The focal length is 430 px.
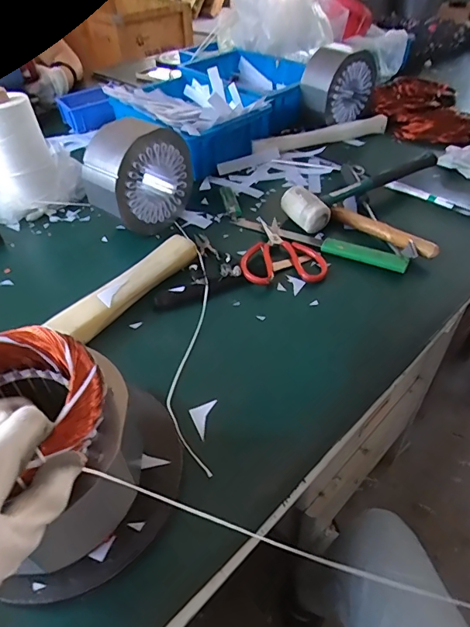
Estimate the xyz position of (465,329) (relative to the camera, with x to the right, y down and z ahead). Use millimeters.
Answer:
(668, 46, 1253)

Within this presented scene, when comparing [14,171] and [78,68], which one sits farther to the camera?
[78,68]

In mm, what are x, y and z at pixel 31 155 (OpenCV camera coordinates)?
(-316, -245, 671)

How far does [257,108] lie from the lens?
0.751 m

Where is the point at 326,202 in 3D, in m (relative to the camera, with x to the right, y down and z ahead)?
(0.138, -0.169, 0.655)

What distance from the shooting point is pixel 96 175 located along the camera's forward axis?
57.3cm

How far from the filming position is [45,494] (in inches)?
9.23

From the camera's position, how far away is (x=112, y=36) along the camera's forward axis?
2279 mm

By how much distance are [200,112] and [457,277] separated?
473 mm

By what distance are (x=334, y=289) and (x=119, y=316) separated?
10.70 inches

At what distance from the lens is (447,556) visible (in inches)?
37.84

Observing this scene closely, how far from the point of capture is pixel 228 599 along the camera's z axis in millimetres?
912

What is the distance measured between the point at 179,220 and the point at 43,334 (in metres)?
0.401

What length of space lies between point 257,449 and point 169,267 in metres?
0.272

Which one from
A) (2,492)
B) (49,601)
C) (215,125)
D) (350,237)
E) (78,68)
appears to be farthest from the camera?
(78,68)

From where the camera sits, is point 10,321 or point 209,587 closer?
point 209,587

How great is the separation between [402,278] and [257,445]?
1.005 feet

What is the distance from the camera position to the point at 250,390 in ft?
1.499

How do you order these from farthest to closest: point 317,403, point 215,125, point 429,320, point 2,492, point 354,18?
point 354,18, point 215,125, point 429,320, point 317,403, point 2,492

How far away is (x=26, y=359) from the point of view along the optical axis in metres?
0.324

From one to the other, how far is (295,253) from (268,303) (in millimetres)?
103

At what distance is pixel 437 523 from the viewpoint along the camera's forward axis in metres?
1.004
